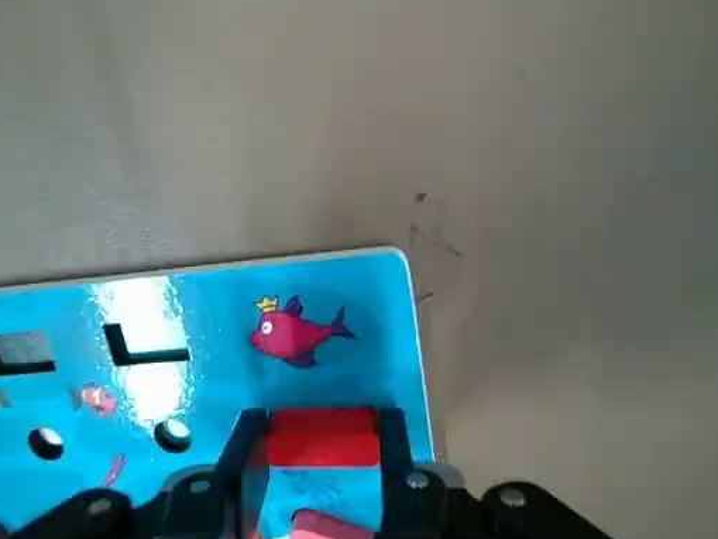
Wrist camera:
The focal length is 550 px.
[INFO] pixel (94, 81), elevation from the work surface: 0.0 inches
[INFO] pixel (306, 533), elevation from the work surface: 0.7 inches
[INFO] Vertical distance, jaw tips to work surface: 0.8 inches
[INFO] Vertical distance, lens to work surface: 5.9 inches
